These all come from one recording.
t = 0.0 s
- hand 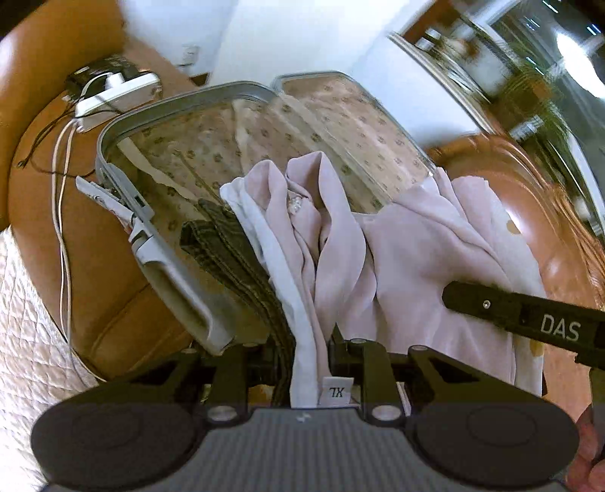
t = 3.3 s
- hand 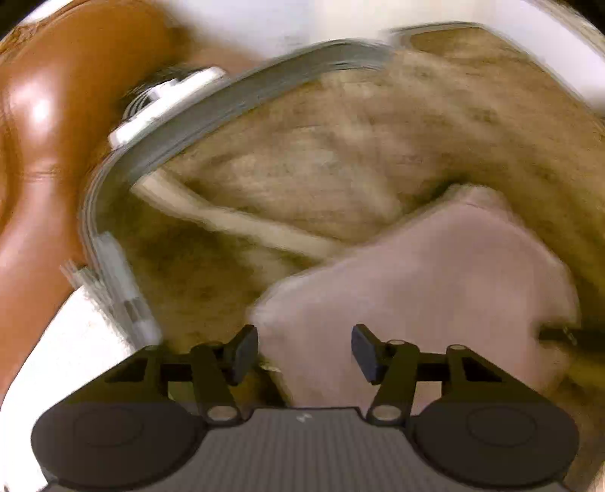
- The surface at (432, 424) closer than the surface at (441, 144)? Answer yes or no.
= yes
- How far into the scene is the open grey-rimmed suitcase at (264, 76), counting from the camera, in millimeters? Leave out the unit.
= 185
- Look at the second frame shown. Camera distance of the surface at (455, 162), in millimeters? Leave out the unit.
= 205
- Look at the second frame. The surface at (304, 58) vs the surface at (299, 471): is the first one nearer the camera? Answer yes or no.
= no
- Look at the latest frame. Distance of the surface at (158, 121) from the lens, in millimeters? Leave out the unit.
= 162
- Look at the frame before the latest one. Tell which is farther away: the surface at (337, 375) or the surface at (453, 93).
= surface at (453, 93)
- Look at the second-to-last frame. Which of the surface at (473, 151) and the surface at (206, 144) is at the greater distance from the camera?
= surface at (473, 151)
